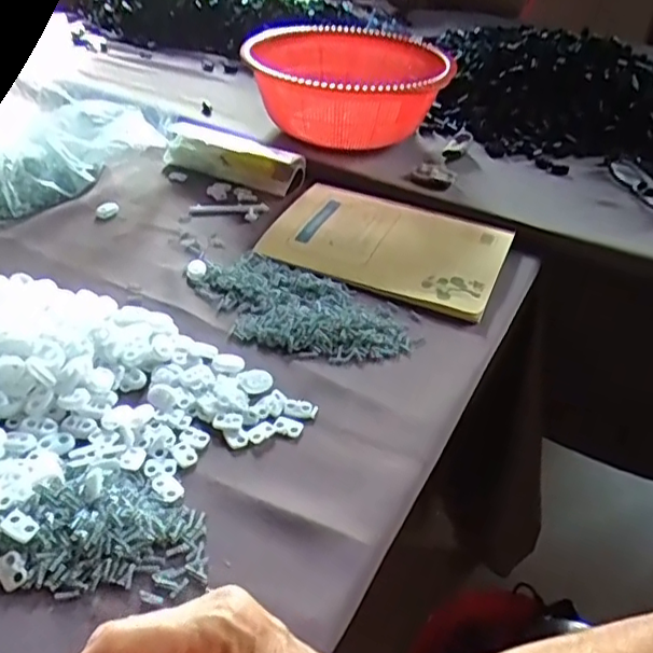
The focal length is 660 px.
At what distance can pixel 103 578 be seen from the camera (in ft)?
1.092

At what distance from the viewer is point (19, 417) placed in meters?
0.412

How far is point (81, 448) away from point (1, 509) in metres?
0.055

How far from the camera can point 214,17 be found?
3.448 feet

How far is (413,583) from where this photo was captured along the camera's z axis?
0.907 meters

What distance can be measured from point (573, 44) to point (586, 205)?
11.75 inches

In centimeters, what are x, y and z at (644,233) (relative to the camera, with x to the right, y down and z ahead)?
(32.0, -9.4, 66.3)

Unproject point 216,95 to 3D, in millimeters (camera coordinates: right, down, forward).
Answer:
(-155, -324, 924)

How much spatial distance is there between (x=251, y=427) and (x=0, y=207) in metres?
0.364

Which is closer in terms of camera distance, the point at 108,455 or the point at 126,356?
the point at 108,455

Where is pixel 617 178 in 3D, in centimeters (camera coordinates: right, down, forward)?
(32.7, -16.6, 73.9)

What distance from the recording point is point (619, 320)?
1.921 feet

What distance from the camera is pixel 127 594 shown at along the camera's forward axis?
33.0 cm

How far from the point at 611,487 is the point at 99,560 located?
2.883ft

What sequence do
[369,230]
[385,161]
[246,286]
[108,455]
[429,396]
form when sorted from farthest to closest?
1. [385,161]
2. [369,230]
3. [246,286]
4. [429,396]
5. [108,455]

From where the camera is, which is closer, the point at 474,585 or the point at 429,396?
the point at 429,396

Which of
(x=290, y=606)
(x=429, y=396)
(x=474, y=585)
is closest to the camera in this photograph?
(x=290, y=606)

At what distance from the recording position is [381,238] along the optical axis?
60.3 cm

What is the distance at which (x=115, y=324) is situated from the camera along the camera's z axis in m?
0.483

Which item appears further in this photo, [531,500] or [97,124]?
[531,500]

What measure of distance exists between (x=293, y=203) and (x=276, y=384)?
25.3cm

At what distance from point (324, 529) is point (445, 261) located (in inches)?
11.35

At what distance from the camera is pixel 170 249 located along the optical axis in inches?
23.36
